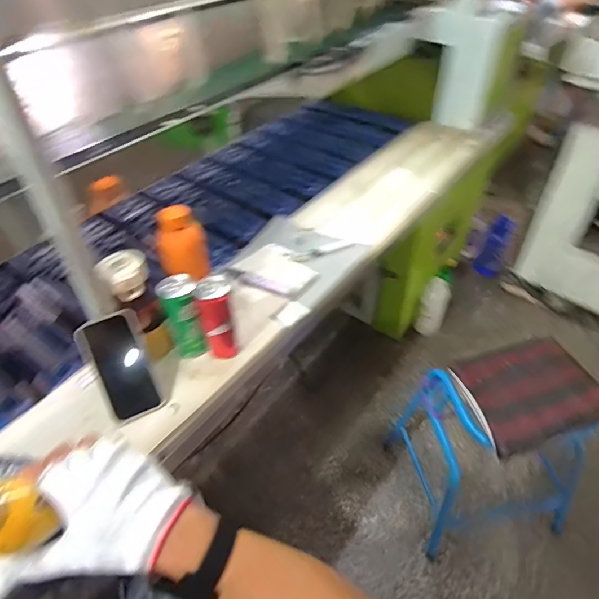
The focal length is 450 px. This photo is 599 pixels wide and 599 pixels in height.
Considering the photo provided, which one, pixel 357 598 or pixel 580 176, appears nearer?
pixel 357 598

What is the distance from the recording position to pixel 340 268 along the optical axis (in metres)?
0.968

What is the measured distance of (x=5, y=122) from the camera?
2.579ft

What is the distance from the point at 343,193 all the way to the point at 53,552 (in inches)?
40.33

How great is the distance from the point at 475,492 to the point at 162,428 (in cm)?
100.9

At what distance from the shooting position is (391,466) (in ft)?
4.547

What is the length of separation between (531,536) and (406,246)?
926 millimetres

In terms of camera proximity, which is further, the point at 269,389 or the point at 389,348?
the point at 389,348

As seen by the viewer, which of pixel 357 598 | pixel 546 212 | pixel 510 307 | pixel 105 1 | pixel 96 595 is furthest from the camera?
pixel 510 307

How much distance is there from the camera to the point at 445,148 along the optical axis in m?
1.404

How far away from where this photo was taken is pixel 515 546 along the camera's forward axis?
1.202m

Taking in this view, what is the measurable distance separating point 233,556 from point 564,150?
168.6cm

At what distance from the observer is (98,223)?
115.9 centimetres

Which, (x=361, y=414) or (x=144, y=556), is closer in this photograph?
(x=144, y=556)

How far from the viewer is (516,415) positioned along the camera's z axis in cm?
92.1

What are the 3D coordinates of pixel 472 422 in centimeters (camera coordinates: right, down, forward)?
(36.6, 25.9, 94.4)

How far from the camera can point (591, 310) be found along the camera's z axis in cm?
175.4

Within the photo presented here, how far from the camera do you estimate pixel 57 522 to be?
1.330 feet

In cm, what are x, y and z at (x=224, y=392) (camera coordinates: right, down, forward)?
(-12.8, 15.7, 75.9)

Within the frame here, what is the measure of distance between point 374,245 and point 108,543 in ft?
2.645

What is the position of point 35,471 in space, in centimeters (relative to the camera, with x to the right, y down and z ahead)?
(-24.1, 15.7, 41.0)

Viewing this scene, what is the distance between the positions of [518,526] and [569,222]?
1.086 metres

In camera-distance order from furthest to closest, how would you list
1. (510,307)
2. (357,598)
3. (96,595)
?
(510,307) > (96,595) > (357,598)
